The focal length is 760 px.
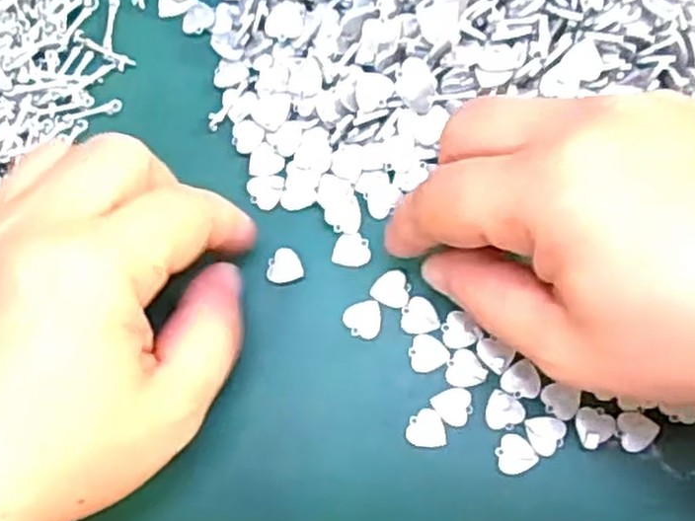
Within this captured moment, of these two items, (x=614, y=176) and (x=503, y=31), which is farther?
(x=503, y=31)

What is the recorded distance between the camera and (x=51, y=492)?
0.18m

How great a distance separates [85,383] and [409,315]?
0.365 ft

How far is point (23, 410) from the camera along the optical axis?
6.92 inches

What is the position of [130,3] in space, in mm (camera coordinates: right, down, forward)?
(-78, -92, 277)

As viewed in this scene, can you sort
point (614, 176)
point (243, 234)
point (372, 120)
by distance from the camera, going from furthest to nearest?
point (372, 120), point (243, 234), point (614, 176)

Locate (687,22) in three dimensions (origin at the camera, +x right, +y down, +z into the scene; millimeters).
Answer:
(108, -76, 262)

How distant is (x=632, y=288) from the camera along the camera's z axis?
0.17 m

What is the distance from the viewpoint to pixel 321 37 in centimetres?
25.9

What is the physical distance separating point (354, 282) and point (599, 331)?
9.1cm

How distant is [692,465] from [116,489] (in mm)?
176

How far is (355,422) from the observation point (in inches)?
9.59

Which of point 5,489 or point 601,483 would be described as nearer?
point 5,489

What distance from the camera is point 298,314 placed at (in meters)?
0.25

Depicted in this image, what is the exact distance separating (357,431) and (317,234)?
0.219ft

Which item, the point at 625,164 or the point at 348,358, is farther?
the point at 348,358

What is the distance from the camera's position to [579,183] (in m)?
0.17

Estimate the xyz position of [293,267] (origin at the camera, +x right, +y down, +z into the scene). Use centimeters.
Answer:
(-1.8, 0.3, 25.5)

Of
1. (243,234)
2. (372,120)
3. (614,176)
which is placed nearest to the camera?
(614,176)

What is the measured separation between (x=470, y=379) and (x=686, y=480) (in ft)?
0.24

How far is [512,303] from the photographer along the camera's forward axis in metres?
0.21

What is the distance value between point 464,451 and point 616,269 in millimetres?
93

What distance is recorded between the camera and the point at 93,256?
182mm
